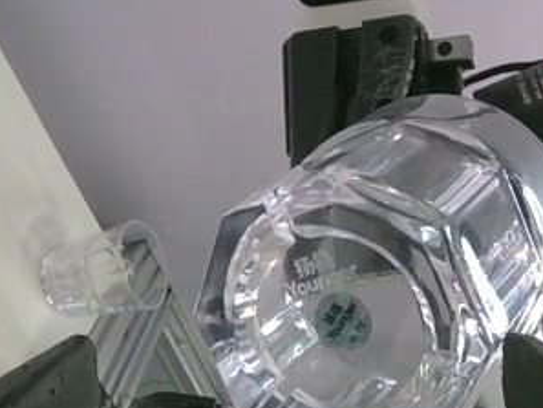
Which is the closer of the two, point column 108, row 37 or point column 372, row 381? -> Point column 372, row 381
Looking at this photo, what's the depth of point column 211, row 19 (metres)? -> 0.705 metres
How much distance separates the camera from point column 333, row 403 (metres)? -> 0.150 metres
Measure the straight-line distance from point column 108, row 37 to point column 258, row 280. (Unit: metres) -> 0.626 metres
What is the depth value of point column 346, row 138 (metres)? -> 0.175 metres
